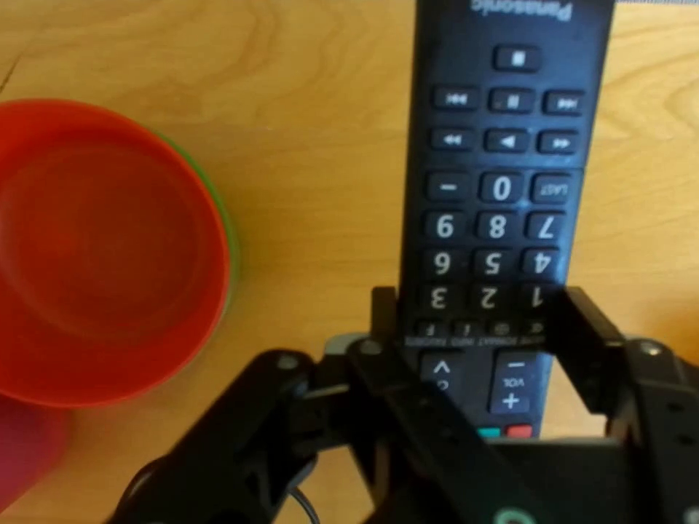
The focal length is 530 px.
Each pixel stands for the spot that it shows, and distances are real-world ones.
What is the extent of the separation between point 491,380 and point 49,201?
0.219m

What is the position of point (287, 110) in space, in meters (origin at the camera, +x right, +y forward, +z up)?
(-0.030, 0.264, 0.074)

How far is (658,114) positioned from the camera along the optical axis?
246mm

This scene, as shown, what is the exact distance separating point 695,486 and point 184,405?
0.240 meters

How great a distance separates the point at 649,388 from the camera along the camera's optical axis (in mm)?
99

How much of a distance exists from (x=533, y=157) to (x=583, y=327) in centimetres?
4.7

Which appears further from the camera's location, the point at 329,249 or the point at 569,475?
the point at 329,249

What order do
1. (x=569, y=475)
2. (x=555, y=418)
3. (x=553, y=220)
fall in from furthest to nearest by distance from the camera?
1. (x=555, y=418)
2. (x=553, y=220)
3. (x=569, y=475)

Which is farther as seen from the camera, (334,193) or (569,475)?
(334,193)

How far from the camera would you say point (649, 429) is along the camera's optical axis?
0.087 m

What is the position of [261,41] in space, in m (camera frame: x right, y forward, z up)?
(-0.043, 0.266, 0.108)

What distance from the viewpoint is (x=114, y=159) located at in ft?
0.856

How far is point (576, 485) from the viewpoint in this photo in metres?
0.084

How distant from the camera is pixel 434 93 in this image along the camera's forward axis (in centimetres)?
13.2

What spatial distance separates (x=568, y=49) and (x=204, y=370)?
215mm

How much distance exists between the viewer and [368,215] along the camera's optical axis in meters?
0.260

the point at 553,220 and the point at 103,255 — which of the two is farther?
the point at 103,255

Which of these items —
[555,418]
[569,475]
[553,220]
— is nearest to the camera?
[569,475]

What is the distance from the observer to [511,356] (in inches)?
5.97

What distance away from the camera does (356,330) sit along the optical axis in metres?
0.260

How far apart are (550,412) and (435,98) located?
7.13 inches

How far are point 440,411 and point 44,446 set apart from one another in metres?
0.234

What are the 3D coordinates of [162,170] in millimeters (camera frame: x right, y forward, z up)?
(-89, 261, 44)
